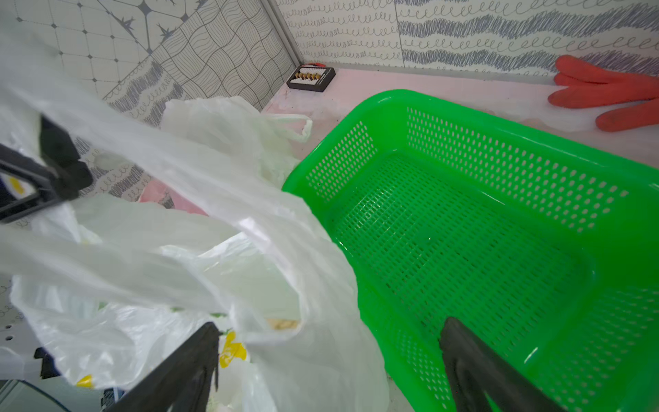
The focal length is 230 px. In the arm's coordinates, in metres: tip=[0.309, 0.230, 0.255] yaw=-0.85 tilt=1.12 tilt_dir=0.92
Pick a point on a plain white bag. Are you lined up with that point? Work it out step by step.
Plain white bag: pixel (228, 125)
Spot straight below the gripper: (387, 357)
Error right in the image ≈ -0.153 m
Error up in the image ≈ 0.235 m
Image right, in the arm's axes = (cos(yaw), sin(yaw)) = (cos(-0.85), sin(-0.85)) = (0.660, -0.751)
Image up, in the arm's axes = (-sin(yaw), cos(yaw)) = (0.751, 0.660)
Move = error right × image right + error up × image up = -0.153 × (0.660, -0.751) + 0.235 × (0.751, 0.660) = (0.076, 0.270) m
New position = tip + move = (0.309, 0.230) + (0.076, 0.270) = (0.385, 0.500) m
Distance to move = √(0.076² + 0.270²) = 0.280 m
Lined up (within 0.02 m)? 0.280 ≥ 0.02, so no
